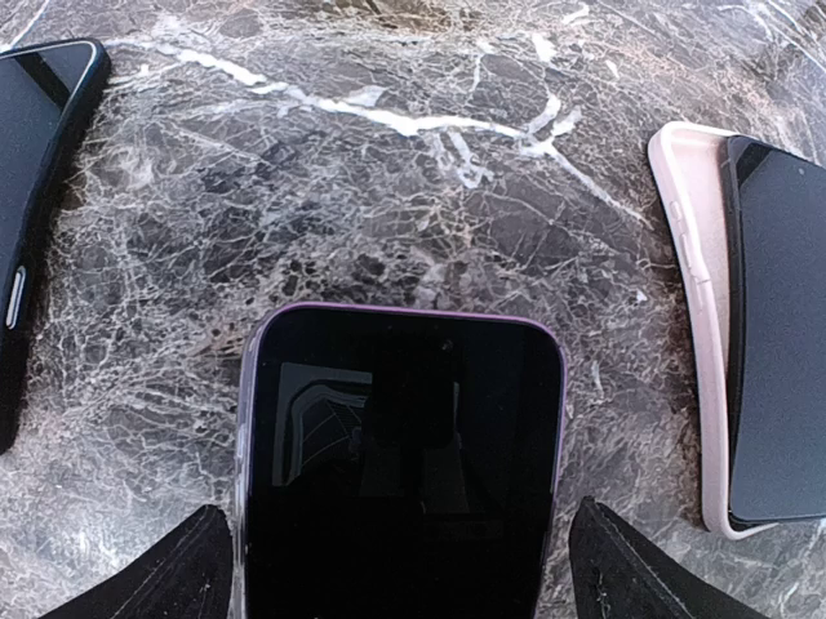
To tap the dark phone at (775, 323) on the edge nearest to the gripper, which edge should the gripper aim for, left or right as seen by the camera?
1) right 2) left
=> 2
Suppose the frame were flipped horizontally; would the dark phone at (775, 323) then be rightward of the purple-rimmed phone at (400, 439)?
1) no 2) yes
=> 1
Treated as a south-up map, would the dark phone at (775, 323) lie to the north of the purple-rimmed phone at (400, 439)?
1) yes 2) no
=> 2
